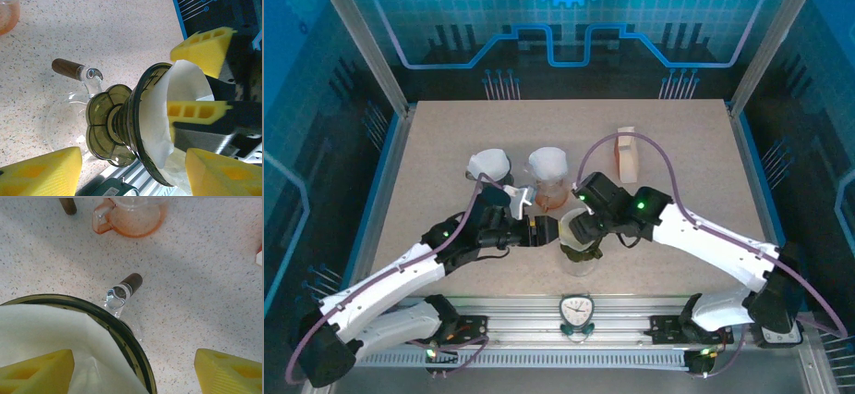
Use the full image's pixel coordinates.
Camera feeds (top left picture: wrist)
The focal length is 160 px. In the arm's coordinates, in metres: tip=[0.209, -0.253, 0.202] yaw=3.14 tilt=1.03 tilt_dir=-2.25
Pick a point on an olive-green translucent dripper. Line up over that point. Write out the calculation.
Olive-green translucent dripper: at (111, 127)
Spot straight below the gripper: (36, 145)
Gap right in the picture ~ 0.043 m
Gap up in the picture ~ 0.023 m
Picture right, in the arm's axes = (cos(yaw), sin(yaw)) = (cos(3.14), sin(3.14)) = (-1.000, 0.002)
Picture up, in the arm's axes = (-sin(yaw), cos(yaw)) = (-0.002, -1.000)
Move = gap right * picture right + gap up * picture up = 0.043 * (-1.000, 0.002) + 0.023 * (-0.002, -1.000) = (-0.043, -0.023) m
Goal = tip + move = (0.209, -0.253) + (-0.043, -0.023) = (0.166, -0.276) m
Length of the move = sqrt((-0.043)**2 + (-0.023)**2) = 0.049 m
Lined up before the move (within 0.02 m)? 0.049 >= 0.02, so no
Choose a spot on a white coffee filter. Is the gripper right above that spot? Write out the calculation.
White coffee filter: at (184, 81)
Spot straight below the gripper: (36, 145)
Gap right in the picture ~ 0.058 m
Gap up in the picture ~ 0.060 m
Picture right, in the arm's axes = (cos(yaw), sin(yaw)) = (cos(3.14), sin(3.14)) = (-1.000, 0.002)
Picture up, in the arm's axes = (-sin(yaw), cos(yaw)) = (-0.002, -1.000)
Move = gap right * picture right + gap up * picture up = 0.058 * (-1.000, 0.002) + 0.060 * (-0.002, -1.000) = (-0.058, -0.060) m
Goal = tip + move = (0.209, -0.253) + (-0.058, -0.060) = (0.151, -0.313) m
Length of the move = sqrt((-0.058)**2 + (-0.060)**2) = 0.083 m
Lined up (within 0.02 m)? 0.083 >= 0.02, so no
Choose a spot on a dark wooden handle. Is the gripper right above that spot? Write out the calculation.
Dark wooden handle: at (67, 67)
Spot straight below the gripper: (36, 145)
Gap right in the picture ~ 0.006 m
Gap up in the picture ~ 0.100 m
Picture right, in the arm's axes = (cos(yaw), sin(yaw)) = (cos(3.14), sin(3.14)) = (-1.000, 0.002)
Picture up, in the arm's axes = (-sin(yaw), cos(yaw)) = (-0.002, -1.000)
Move = gap right * picture right + gap up * picture up = 0.006 * (-1.000, 0.002) + 0.100 * (-0.002, -1.000) = (-0.006, -0.100) m
Goal = tip + move = (0.209, -0.253) + (-0.006, -0.100) = (0.203, -0.353) m
Length of the move = sqrt((-0.006)**2 + (-0.100)**2) = 0.100 m
Lined up (within 0.02 m)? 0.100 >= 0.02, so no
